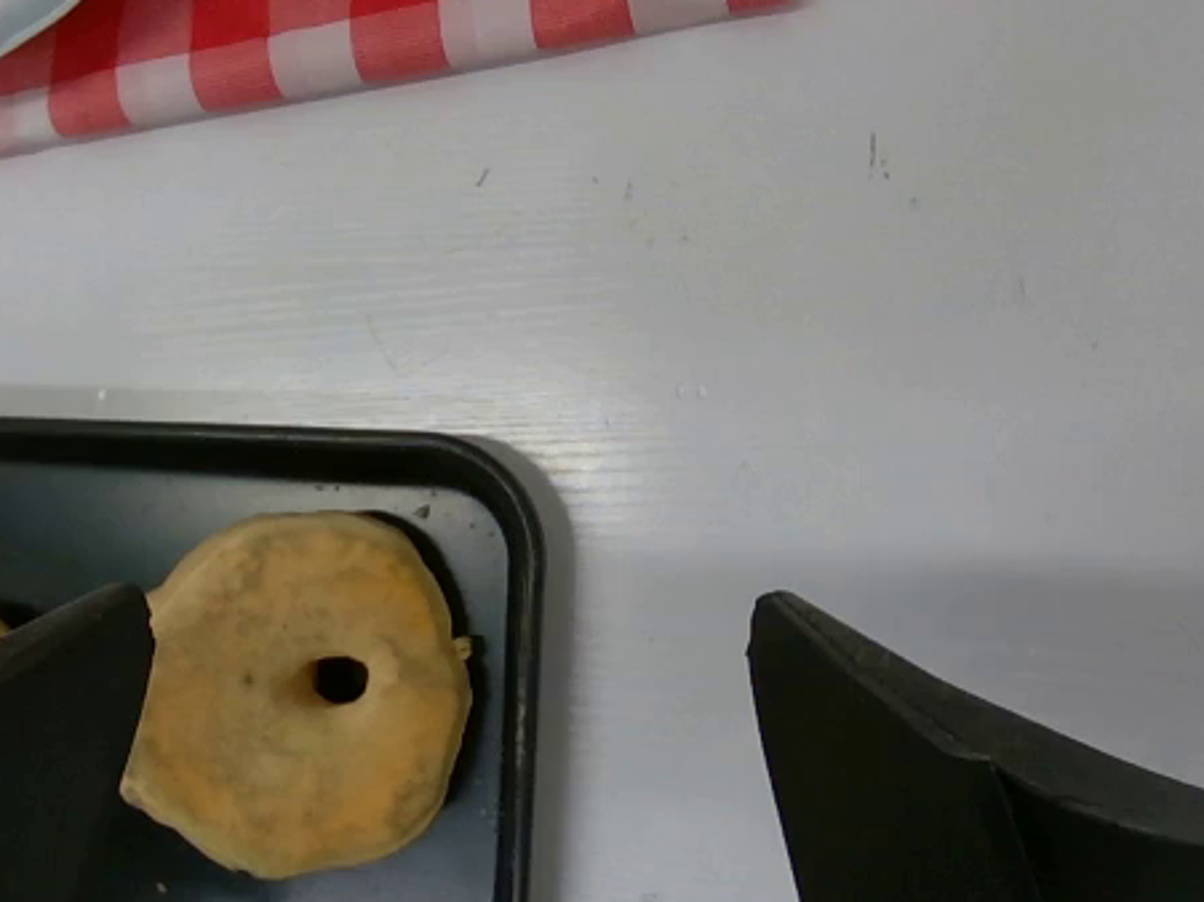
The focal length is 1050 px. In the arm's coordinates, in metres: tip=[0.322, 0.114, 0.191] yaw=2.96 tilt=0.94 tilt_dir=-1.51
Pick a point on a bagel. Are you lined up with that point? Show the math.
Bagel: at (303, 703)
Where the gripper would land, going straight down: (650, 561)
Offset right in the picture ≈ -0.098 m
Offset up in the picture ≈ -0.042 m
Picture right, in the arm's axes = (cos(yaw), sin(yaw)) = (cos(2.96), sin(2.96)) = (-0.984, 0.181)
Picture up, in the arm's axes = (-sin(yaw), cos(yaw)) = (-0.181, -0.984)
Move = offset right · picture right + offset up · picture up = -0.098 · (-0.984, 0.181) + (-0.042) · (-0.181, -0.984) = (0.104, 0.024) m
Goal = tip + move = (0.322, 0.114) + (0.104, 0.024) = (0.426, 0.138) m
Distance to move = √(0.104² + 0.024²) = 0.107 m
Lined up (within 0.02 m)? 0.107 ≥ 0.02, so no
